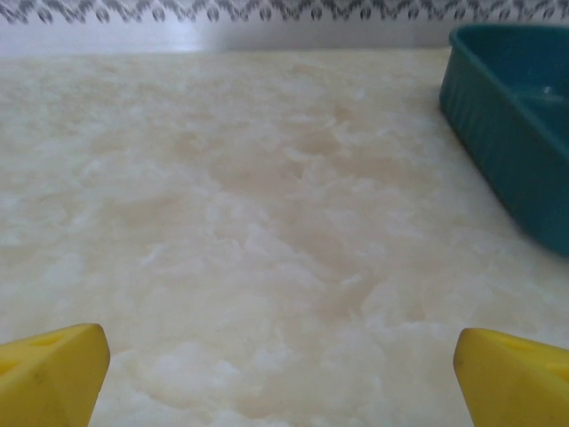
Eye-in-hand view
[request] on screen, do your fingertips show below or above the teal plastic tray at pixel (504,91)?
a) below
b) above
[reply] a) below
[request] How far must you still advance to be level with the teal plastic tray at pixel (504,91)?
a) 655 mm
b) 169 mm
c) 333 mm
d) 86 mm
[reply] b) 169 mm
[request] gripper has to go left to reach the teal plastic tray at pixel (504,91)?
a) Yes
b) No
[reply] b) No
